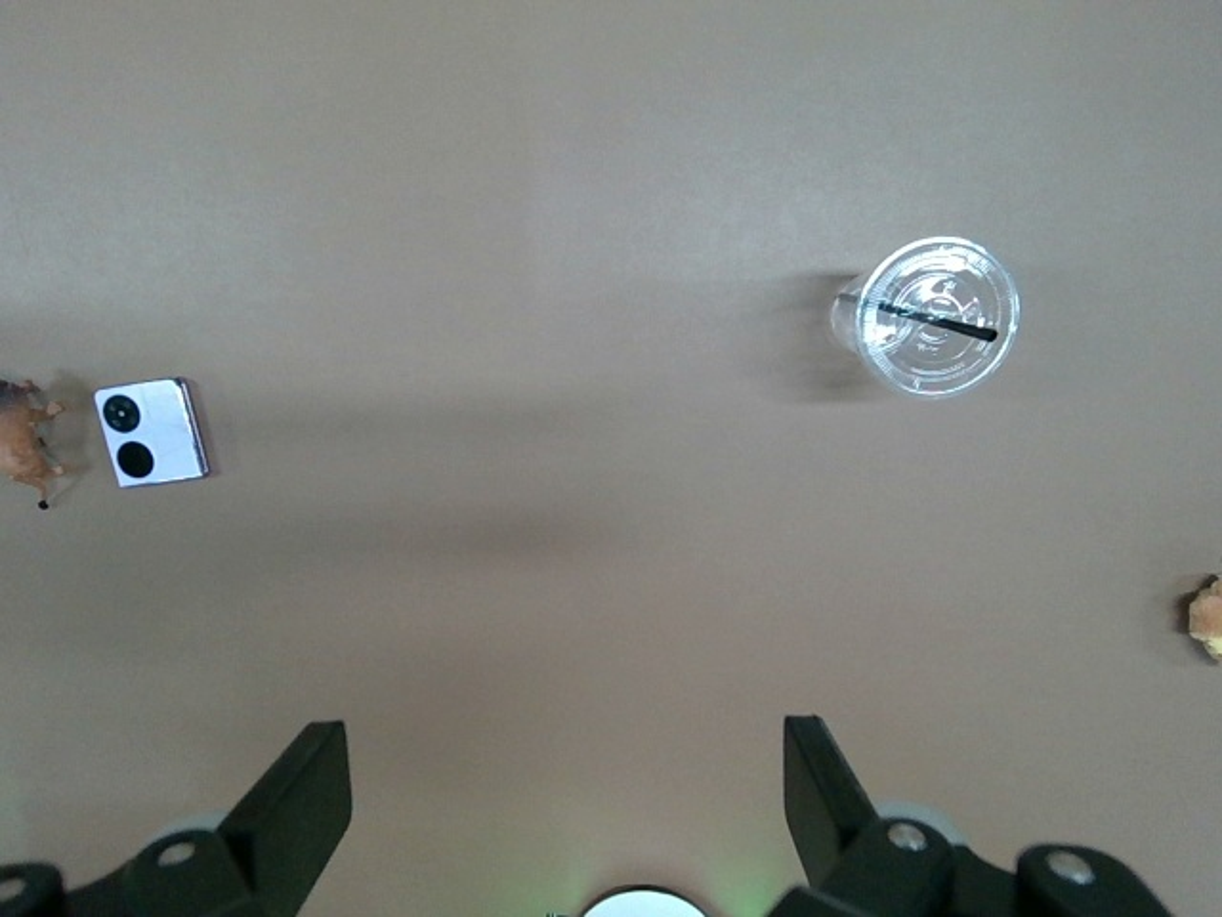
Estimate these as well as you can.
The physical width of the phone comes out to 8 cm.
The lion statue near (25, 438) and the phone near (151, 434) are 11 cm apart.
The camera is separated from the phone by 61 cm.
